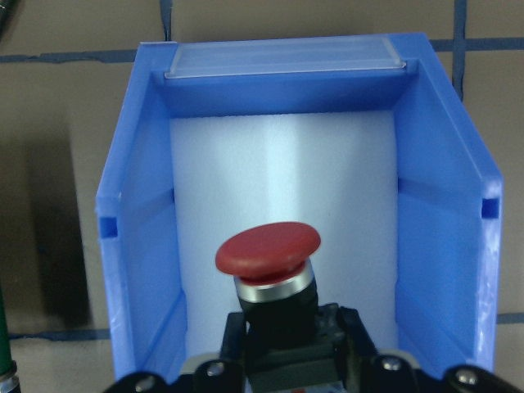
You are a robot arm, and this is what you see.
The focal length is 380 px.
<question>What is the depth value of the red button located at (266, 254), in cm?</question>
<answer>13.8cm</answer>
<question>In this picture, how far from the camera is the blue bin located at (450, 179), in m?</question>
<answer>0.223m</answer>
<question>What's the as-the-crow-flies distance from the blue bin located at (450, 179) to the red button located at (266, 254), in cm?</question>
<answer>14.1cm</answer>
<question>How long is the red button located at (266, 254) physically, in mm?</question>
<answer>41mm</answer>
